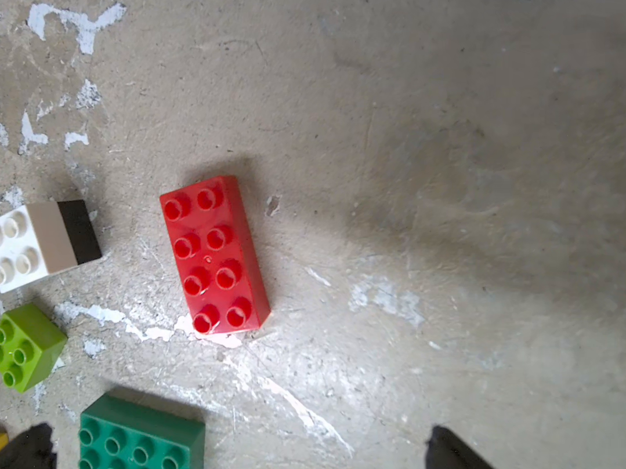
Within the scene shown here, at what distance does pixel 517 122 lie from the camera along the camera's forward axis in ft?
0.537

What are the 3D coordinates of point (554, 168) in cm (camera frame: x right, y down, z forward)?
(8.5, -2.3, 16.4)

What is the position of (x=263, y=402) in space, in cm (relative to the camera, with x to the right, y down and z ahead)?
(-2.5, 7.6, 19.2)

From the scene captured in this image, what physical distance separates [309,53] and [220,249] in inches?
3.39

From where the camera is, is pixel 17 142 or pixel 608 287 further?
pixel 17 142

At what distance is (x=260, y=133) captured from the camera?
0.575ft

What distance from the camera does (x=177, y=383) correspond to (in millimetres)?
196

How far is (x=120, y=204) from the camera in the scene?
0.618 feet

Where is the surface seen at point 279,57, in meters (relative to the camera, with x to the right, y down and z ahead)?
(-0.015, -0.072, 0.170)

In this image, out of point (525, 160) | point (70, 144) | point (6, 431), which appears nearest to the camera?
point (525, 160)

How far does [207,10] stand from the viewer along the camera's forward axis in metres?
0.171

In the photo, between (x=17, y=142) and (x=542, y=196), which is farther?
(x=17, y=142)

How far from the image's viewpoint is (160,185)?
184 millimetres

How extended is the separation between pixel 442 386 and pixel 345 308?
0.049 m

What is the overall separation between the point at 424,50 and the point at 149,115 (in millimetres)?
123

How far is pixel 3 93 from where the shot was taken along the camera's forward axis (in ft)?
0.618

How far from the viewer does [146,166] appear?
184mm

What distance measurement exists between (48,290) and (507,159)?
0.233m

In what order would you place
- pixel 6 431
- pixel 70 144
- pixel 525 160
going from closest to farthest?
1. pixel 525 160
2. pixel 70 144
3. pixel 6 431

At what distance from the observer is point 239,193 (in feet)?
0.578

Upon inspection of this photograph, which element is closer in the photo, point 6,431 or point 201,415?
point 201,415

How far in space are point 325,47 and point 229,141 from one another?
0.055 metres

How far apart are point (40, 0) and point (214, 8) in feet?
0.327
